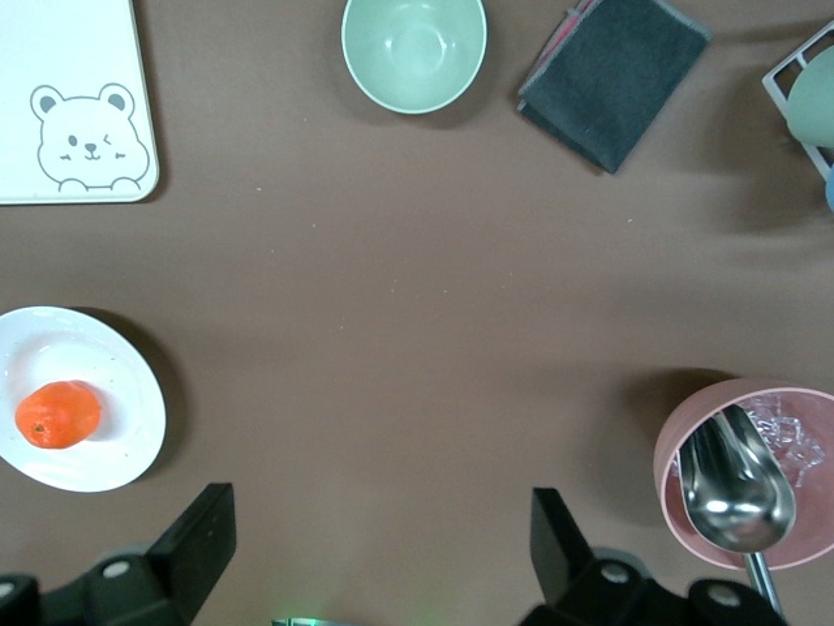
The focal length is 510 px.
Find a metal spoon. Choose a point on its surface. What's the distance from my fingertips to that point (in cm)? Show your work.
Where the fingertips would meet: at (387, 498), depth ≈ 16.4 cm
Metal spoon: at (735, 489), depth ≈ 49.2 cm
Ahead = object depth - fingertip depth = 49.2 - 16.4 = 32.8 cm
Right of the fingertips ≈ 32.2 cm
Down from the fingertips ≈ 11.2 cm
Distance = √(ahead² + right² + down²) = √(32.8² + 32.2² + 11.2²) = 47.3 cm
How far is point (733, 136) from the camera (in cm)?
47.3
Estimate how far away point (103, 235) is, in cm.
53.3
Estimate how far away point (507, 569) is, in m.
0.623
